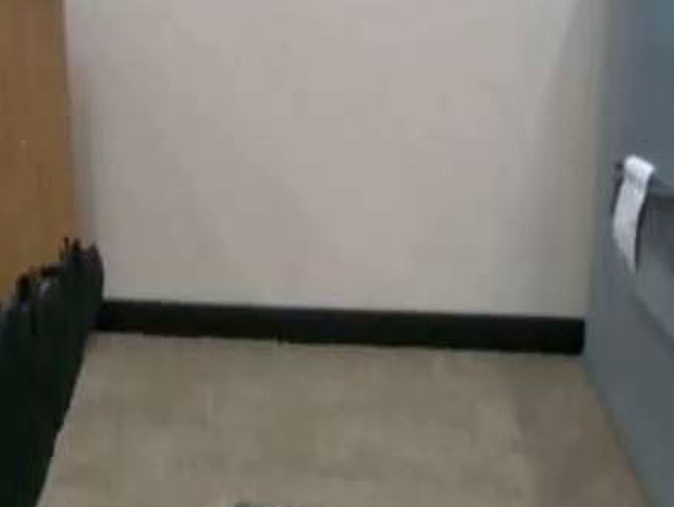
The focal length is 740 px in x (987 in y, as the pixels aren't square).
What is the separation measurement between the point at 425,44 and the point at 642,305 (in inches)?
19.37

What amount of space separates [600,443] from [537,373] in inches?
7.36

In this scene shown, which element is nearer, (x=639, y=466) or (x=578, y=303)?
(x=639, y=466)

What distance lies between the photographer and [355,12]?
117.2 centimetres

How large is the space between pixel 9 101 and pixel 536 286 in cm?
82.6

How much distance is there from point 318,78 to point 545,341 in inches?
19.82

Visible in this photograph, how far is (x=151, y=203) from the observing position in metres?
1.24

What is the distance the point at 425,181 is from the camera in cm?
121.1

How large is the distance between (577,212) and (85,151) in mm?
814

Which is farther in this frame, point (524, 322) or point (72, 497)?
point (524, 322)

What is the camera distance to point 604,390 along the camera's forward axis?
106.5 centimetres

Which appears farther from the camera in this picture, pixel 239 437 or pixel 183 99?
pixel 183 99

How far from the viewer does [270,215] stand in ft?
4.05

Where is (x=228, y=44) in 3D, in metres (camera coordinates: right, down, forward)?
(-0.173, -0.250, 1.193)

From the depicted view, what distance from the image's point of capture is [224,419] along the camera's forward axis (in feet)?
3.39

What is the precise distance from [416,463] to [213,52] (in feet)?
1.94

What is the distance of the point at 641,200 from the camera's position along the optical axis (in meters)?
0.83

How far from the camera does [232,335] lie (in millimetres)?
1271

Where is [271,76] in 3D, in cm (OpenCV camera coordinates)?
(-10.5, -21.3, 119.7)

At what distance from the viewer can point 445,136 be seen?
1196mm

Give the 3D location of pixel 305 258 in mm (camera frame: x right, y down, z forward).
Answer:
(-53, 7, 1245)
